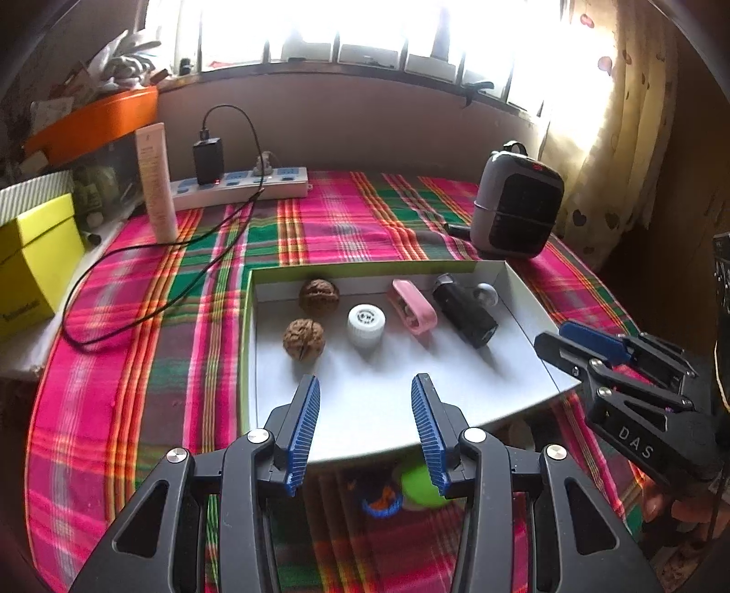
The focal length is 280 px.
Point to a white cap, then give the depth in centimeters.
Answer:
(366, 325), 19.9 centimeters

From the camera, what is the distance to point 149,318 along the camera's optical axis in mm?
197

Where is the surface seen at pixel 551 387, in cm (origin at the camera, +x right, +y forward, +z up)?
(16.1, 19.8, -6.7)

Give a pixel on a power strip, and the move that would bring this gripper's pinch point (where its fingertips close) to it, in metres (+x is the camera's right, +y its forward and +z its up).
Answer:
(237, 187), offset (-0.181, 0.214, 0.209)

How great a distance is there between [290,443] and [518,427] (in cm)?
17.2

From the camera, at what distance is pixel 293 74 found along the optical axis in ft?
1.27

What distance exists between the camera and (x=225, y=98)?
381mm

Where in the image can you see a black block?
[466, 310]

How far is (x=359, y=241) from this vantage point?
31.2cm

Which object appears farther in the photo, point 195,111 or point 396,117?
point 396,117

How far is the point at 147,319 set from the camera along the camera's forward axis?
191mm

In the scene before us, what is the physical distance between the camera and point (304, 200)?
1.227 ft

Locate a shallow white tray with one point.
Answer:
(250, 319)

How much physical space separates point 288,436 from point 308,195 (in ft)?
1.26

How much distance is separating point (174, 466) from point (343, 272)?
0.19m

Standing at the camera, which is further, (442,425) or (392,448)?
(392,448)

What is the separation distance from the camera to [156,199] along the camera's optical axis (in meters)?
0.23

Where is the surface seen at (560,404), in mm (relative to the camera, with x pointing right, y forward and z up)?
(167, 187, -80)

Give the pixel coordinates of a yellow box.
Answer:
[32,264]

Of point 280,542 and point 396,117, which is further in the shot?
point 396,117

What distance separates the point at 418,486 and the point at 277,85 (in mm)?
621

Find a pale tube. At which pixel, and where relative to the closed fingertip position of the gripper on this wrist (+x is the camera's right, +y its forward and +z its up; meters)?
(158, 182), offset (-0.228, 0.094, 0.175)

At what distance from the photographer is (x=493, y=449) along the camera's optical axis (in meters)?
0.07
